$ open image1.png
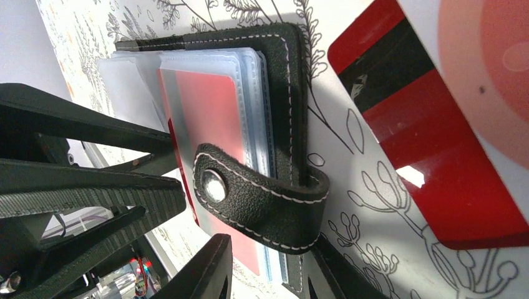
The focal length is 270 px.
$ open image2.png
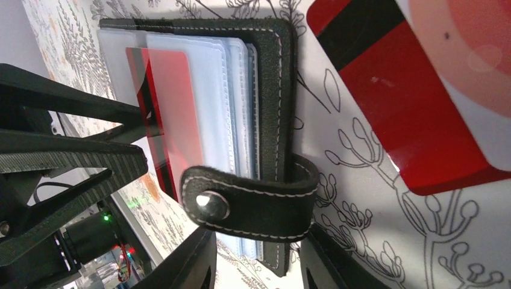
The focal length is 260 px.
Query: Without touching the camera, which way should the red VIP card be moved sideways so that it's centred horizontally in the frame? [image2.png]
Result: left
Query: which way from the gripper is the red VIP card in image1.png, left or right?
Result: right
